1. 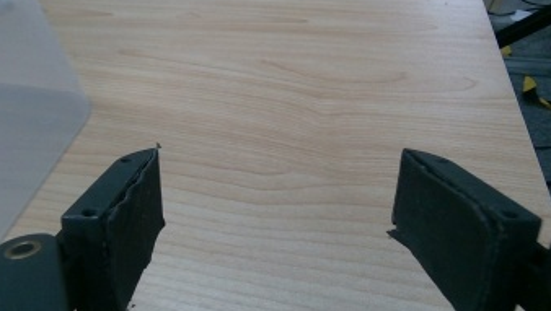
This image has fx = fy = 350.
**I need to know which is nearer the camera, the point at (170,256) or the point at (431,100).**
The point at (170,256).

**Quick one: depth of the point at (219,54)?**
26.2 cm.

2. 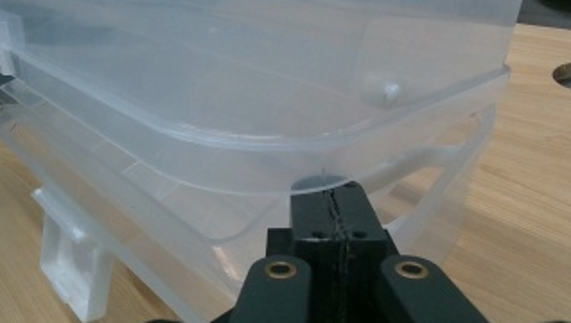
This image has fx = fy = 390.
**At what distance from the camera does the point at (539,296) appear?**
22.0 cm.

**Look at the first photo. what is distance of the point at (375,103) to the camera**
22.4 cm.

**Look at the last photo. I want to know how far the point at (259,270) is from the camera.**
7.3 cm.

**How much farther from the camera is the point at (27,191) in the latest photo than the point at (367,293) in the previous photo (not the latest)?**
24.6 cm.

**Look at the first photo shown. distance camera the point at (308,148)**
20.3 cm.

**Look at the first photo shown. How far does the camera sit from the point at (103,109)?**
22.8 cm.

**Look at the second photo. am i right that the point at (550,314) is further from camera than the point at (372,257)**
Yes.

